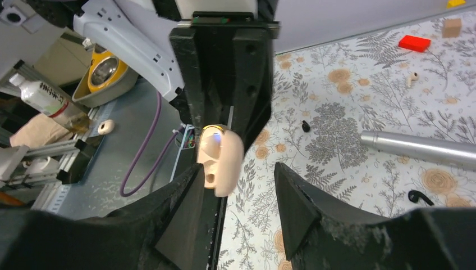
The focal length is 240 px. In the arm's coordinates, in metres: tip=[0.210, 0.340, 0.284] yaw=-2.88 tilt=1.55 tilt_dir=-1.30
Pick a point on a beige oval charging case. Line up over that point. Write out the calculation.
Beige oval charging case: pixel (220, 154)
Going straight down, the gripper lands at: (307, 260)
Offset right in the image ~ -0.021 m
Offset up in the image ~ 0.025 m
Image right, in the arm's axes = (cos(yaw), sin(yaw)) = (cos(-2.88), sin(-2.88)) = (-0.966, -0.259)
Image up, in the arm's axes = (-sin(yaw), cos(yaw)) = (0.259, -0.966)
Move = offset right * image right + offset up * image up = -0.021 * (-0.966, -0.259) + 0.025 * (0.259, -0.966) = (0.027, -0.019) m
Target = tip + move = (0.210, 0.340) + (0.027, -0.019) = (0.237, 0.321) m
Distance to move = sqrt(0.027**2 + (-0.019)**2) = 0.033 m
Lined up before the move (within 0.02 m)? 0.033 >= 0.02, so no
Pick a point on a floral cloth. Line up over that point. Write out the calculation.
Floral cloth: pixel (342, 91)
Going straight down, the gripper lands at: (307, 260)
Offset right in the image ~ 0.127 m
Offset up in the image ~ 0.311 m
Image right, in the arm's axes = (cos(yaw), sin(yaw)) = (cos(-2.88), sin(-2.88)) = (-0.966, -0.259)
Image up, in the arm's axes = (-sin(yaw), cos(yaw)) = (0.259, -0.966)
Move = offset right * image right + offset up * image up = 0.127 * (-0.966, -0.259) + 0.311 * (0.259, -0.966) = (-0.042, -0.333) m
Target = tip + move = (0.210, 0.340) + (-0.042, -0.333) = (0.168, 0.007) m
Distance to move = sqrt((-0.042)**2 + (-0.333)**2) = 0.336 m
Lined up before the move (within 0.02 m)? 0.336 >= 0.02, so no
